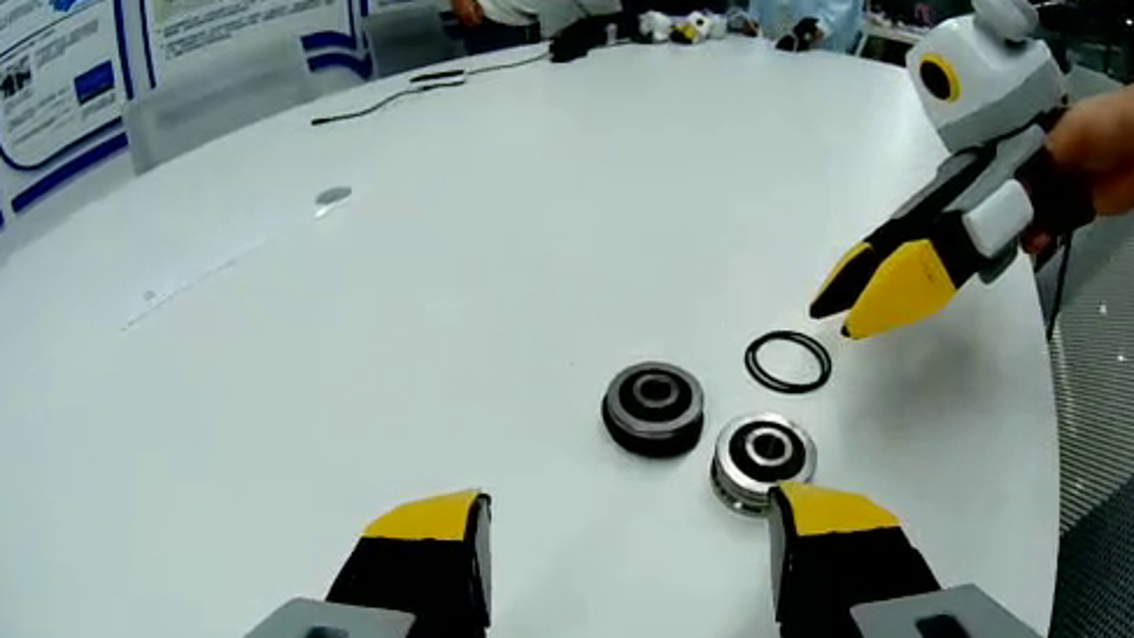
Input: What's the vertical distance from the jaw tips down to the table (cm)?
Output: around 6.7 centimetres
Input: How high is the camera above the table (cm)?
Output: around 17.9 centimetres
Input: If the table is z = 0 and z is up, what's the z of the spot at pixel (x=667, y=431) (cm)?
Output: around 1.8 centimetres
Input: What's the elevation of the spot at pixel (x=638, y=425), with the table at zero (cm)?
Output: around 1.8 centimetres
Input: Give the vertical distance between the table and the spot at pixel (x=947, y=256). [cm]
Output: around 9.0 centimetres
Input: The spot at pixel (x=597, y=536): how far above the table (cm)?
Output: around 0.0 centimetres
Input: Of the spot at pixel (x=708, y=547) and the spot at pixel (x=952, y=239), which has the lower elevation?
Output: the spot at pixel (x=708, y=547)
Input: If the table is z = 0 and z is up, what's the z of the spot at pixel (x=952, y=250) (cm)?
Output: around 9.2 centimetres
